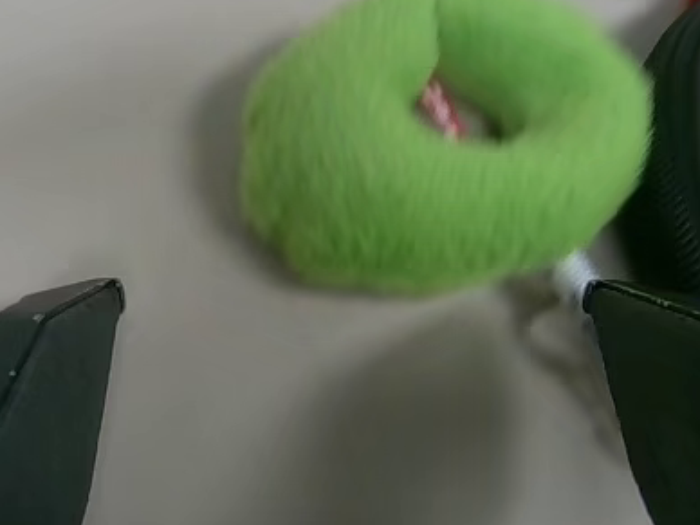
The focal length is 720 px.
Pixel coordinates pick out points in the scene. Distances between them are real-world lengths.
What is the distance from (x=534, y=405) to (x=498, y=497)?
0.055 feet

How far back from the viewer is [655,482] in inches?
3.43

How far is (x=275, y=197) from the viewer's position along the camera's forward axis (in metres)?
0.105

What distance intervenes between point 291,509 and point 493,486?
3.1 centimetres

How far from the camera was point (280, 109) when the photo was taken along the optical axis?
0.107 m

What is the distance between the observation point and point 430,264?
4.19 inches

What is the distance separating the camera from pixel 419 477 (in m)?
0.107

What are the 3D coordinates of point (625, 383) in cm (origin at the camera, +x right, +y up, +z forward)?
(3.7, -1.6, 9.8)

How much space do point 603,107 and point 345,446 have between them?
0.068m

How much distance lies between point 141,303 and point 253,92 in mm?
38

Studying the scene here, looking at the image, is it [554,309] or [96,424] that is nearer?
[96,424]

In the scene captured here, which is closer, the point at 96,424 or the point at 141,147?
the point at 96,424

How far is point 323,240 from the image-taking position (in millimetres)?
104

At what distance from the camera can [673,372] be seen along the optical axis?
8.4 cm

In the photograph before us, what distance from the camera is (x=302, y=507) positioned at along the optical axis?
10.0cm

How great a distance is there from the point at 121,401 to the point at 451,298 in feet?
0.183

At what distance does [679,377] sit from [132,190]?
84mm

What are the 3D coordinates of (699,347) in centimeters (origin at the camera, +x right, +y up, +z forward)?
(3.7, -0.9, 7.9)

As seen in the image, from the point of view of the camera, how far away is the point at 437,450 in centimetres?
11.0

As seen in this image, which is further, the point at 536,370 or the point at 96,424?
the point at 536,370

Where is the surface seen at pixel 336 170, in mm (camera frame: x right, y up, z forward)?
(-2, 13, 103)
